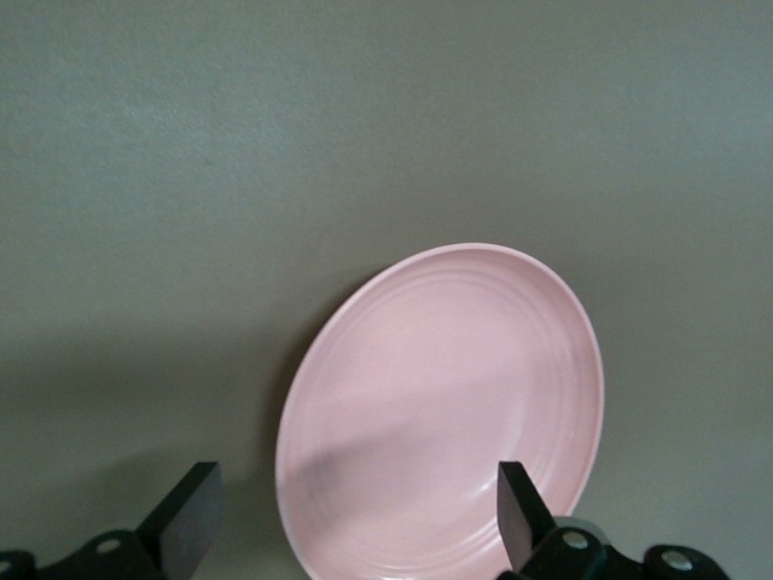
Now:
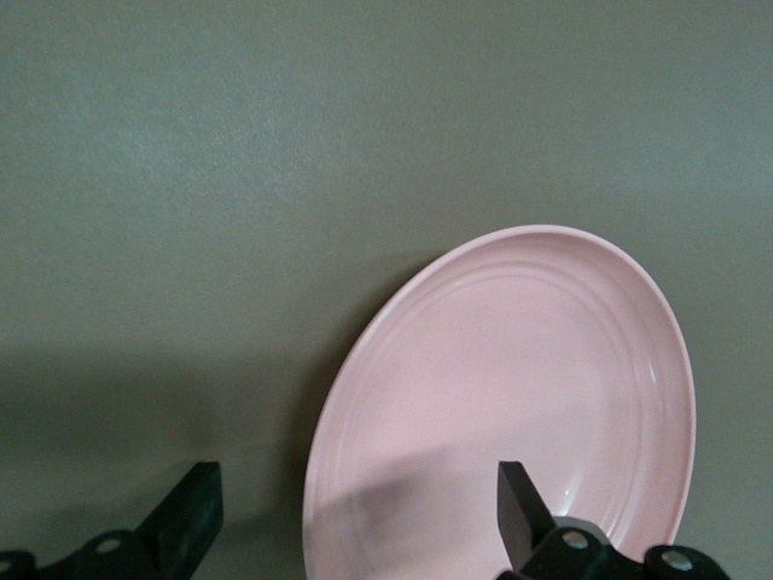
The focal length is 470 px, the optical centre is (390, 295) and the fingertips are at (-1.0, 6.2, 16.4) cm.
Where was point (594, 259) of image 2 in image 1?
[516, 266]
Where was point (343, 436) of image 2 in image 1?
[307, 416]
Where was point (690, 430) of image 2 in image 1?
[599, 398]
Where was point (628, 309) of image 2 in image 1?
[546, 303]
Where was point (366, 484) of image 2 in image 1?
[329, 451]
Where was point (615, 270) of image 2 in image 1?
[532, 273]
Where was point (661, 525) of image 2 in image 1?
[577, 470]
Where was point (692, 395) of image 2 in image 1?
[599, 369]
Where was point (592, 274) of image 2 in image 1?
[514, 277]
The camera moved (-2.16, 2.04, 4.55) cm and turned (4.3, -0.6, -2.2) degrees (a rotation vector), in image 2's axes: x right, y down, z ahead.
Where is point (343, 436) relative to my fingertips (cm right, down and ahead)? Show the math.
In image 1: (307, 416)
Lens distortion: small
Without the rotation = (307, 416) rotated by (-4.3, 0.6, 2.2) degrees = (305, 451)
Disparity in x = 305 − 343 = -38 px
Pixels from centre = 305 − 390 = -85 px
Depth = (focal length × move right − pixels from centre × move ahead) ÷ disparity = (470 × (-2.16) − (-85) × 4.55) ÷ (-38) = (-1015.2 − (-386.75)) ÷ (-38) = -628.45 ÷ (-38) = 16.5 cm
Right of the camera = (x − centre x) × depth ÷ focal length = (343 − 390) × 16.5 ÷ 470 = -1.6 cm
Down from the camera = (y − centre y) × depth ÷ focal length = (436 − 295) × 16.5 ÷ 470 = 5.0 cm
Offset = (right, down, depth) − fingertips = (-1.6, 5.0, 16.5) − (-1.0, 6.2, 16.4) = (-0.6, -1.2, 0.1) cm
Between the fingers? maybe
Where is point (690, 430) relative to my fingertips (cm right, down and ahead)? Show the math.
In image 1: (599, 398)
Lens distortion: small
Without the rotation = (599, 398) rotated by (-4.3, 0.6, 2.2) degrees = (604, 445)
Disparity in x = 604 − 690 = -86 px
Pixels from centre = 604 − 390 = 214 px
Depth = (focal length × move right − pixels from centre × move ahead) ÷ disparity = (470 × (-2.16) − 214 × 4.55) ÷ (-86) = (-1015.2 − 973.7) ÷ (-86) = -1988.9 ÷ (-86) = 23.1 cm
Right of the camera ≈ 14.9 cm
Down from the camera ≈ 6.8 cm
Offset = (right, down, depth) − fingertips = (14.9, 6.8, 23.1) − (-1.0, 6.2, 16.4) = (15.9, 0.6, 6.7) cm
Between the fingers? no
